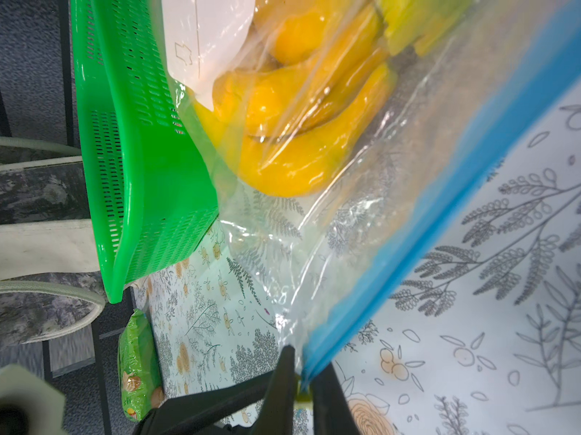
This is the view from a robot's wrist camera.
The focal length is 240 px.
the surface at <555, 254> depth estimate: 9 cm
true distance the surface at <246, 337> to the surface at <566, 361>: 24 cm
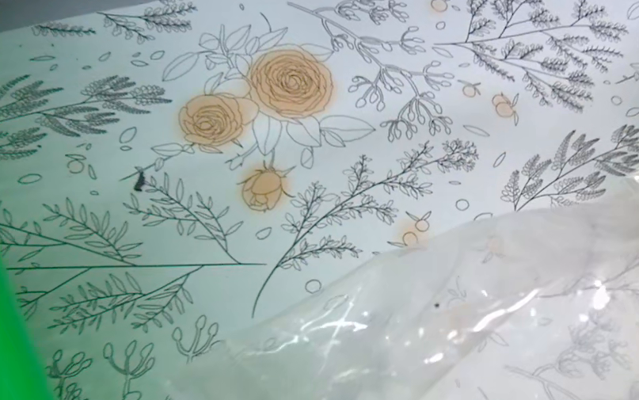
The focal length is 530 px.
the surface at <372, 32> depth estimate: 29 cm
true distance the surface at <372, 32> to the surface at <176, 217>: 13 cm
